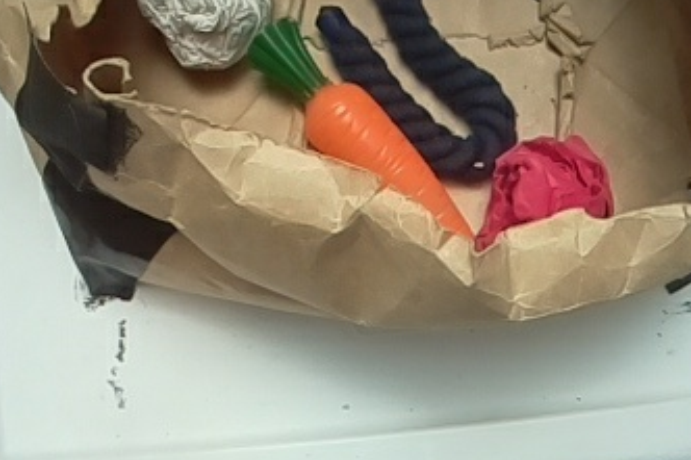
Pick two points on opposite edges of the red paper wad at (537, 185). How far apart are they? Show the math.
Actual size ≈ 4.8 cm
Endpoints: (489, 198), (606, 169)
Size in the image = √((606 − 489)² + (198 − 169)²) = 121 px
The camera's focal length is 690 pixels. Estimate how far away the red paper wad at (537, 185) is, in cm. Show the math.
Depth = focal length × actual size ÷ size in the image = 690 × 4.8 ÷ 121 = 27.4 cm
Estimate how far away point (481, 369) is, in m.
0.284
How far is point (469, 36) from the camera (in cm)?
29.1
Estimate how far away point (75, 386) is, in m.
0.287
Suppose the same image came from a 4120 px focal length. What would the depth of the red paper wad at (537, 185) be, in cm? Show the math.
Depth = focal length × actual size ÷ size in the image = 4120 × 4.8 ÷ 121 = 163.4 cm
